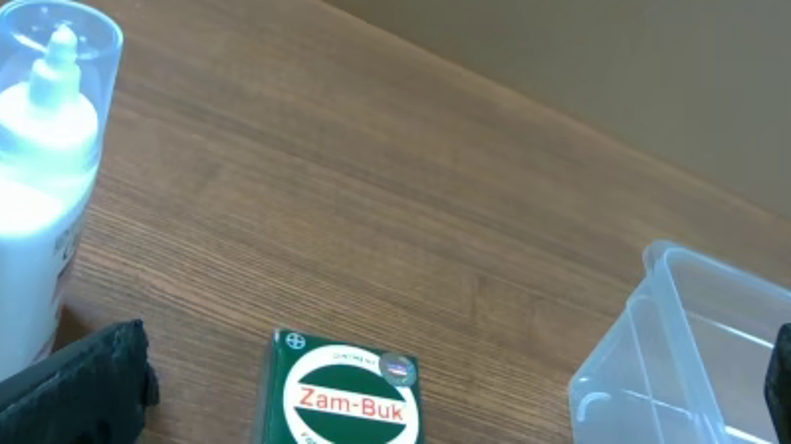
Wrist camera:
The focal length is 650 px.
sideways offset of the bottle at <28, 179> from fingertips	109 mm left
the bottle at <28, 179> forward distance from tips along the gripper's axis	67 mm
